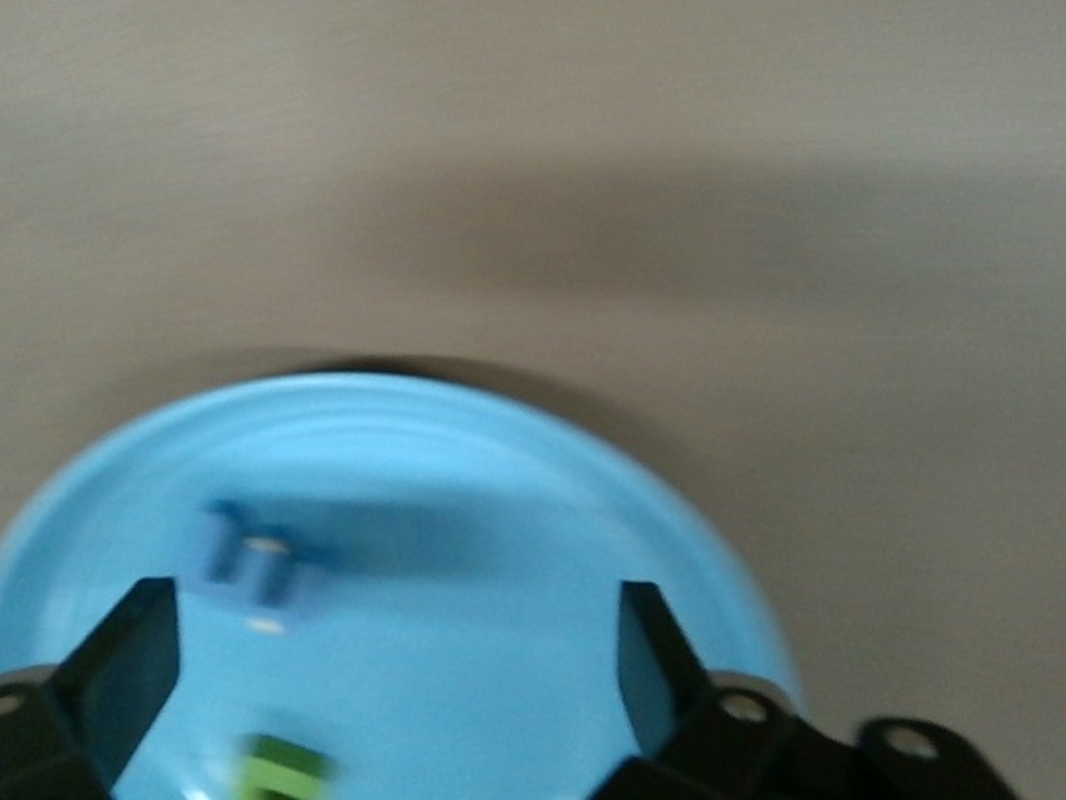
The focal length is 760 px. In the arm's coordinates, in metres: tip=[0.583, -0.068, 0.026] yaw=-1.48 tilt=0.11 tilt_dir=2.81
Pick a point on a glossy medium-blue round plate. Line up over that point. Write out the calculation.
Glossy medium-blue round plate: pixel (402, 553)
Spot straight below the gripper: (410, 560)
Error right in the image: about -0.002 m
Error up in the image: about 0.001 m
Image right, in the arm's axes = (cos(yaw), sin(yaw)) = (cos(-1.48), sin(-1.48)) = (0.091, -0.996)
Image up, in the arm's axes = (-sin(yaw), cos(yaw)) = (0.996, 0.091)
Move = error right * image right + error up * image up = -0.002 * (0.091, -0.996) + 0.001 * (0.996, 0.091) = (0.001, 0.002) m
Goal = tip + move = (0.583, -0.068) + (0.001, 0.002) = (0.584, -0.066) m
Distance to move = sqrt(0.001^2 + 0.002^2) = 0.002 m
Lined up before the move (within 0.02 m)? 0.002 < 0.02, so yes
